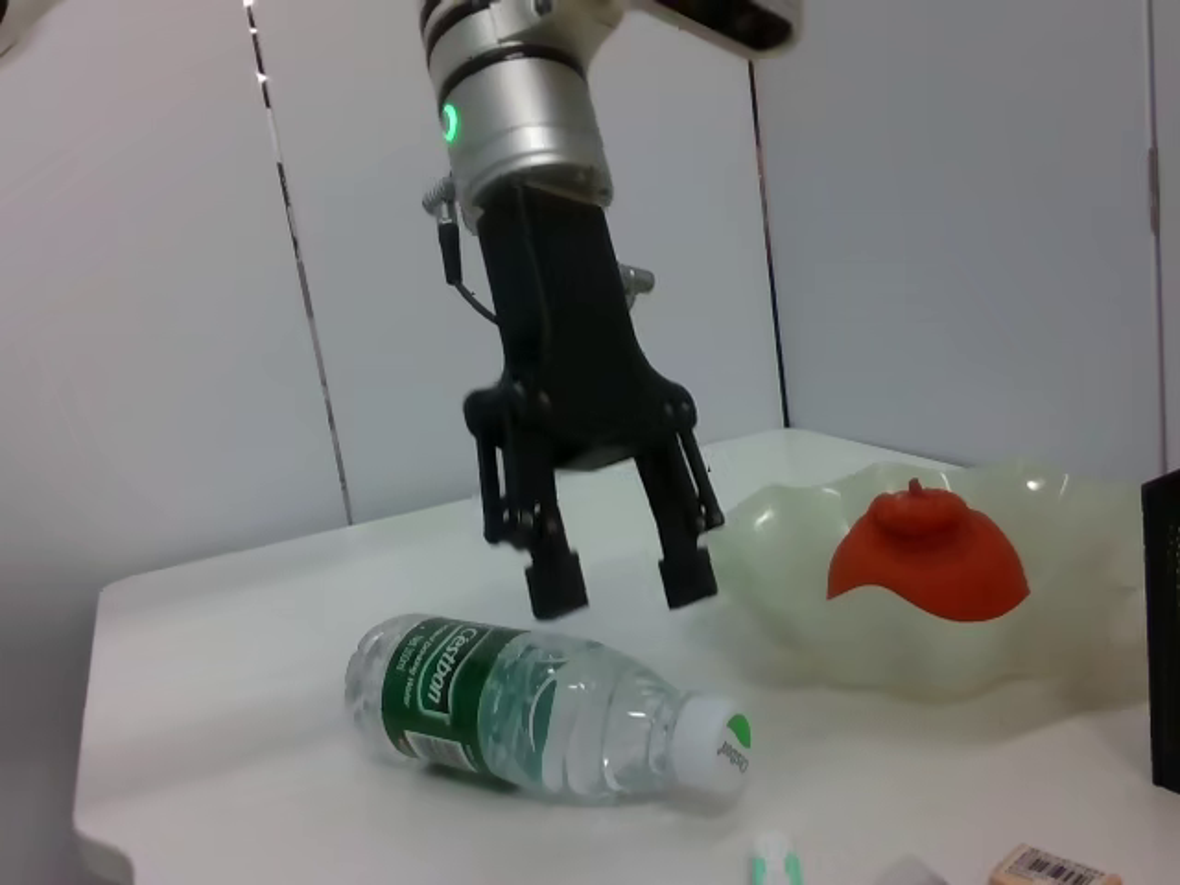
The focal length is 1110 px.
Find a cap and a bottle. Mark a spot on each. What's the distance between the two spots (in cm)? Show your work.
Cap: at (710, 732), depth ≈ 39.4 cm
Bottle: at (559, 718), depth ≈ 42.1 cm
Offset in the image plane ≈ 5.4 cm
Depth offset = 42.1 - 39.4 = 2.7 cm
Total distance = sqrt(offset in the image plane^2 + depth offset^2) = sqrt(5.4^2 + 2.7^2) = 6.0 cm
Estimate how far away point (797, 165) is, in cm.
93.7
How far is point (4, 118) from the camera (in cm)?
79.2
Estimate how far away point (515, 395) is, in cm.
36.5
